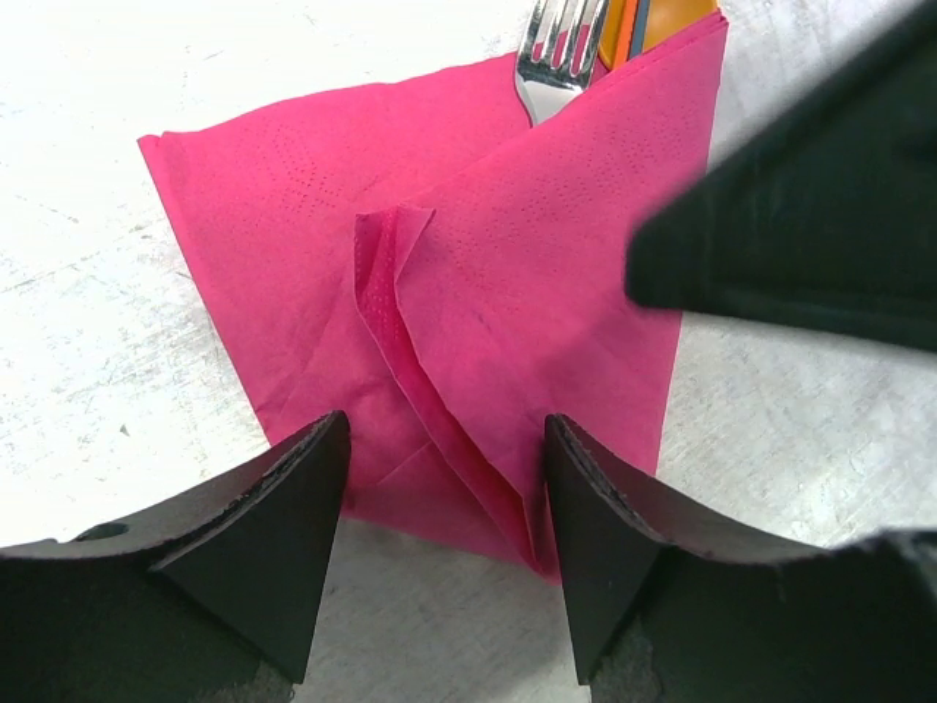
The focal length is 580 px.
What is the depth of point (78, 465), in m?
0.138
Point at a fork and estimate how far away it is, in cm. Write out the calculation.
Location: (548, 81)
Edge pixels: (518, 50), (594, 68)
Apparent span = √((594 − 518)² + (68 − 50)²) = 78 px
Physical span ≈ 2.7 cm
Depth = focal length × physical span / apparent span = 580 × 2.7 / 78 = 20.1 cm
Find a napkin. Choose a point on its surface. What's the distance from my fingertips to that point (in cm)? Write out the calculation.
Where the fingertips would meet: pixel (446, 424), depth ≈ 14.9 cm
Napkin: pixel (404, 255), depth ≈ 14.0 cm
Ahead = object depth − fingertip depth = 14.0 − 14.9 = -0.9 cm
Right of the fingertips ≈ -1.0 cm
Down from the fingertips ≈ -4.2 cm
Distance = √(ahead² + right² + down²) = √((-0.9)² + (-1.0)² + (-4.2)²) = 4.4 cm
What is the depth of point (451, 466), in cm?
13.7
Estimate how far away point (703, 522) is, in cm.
7.9
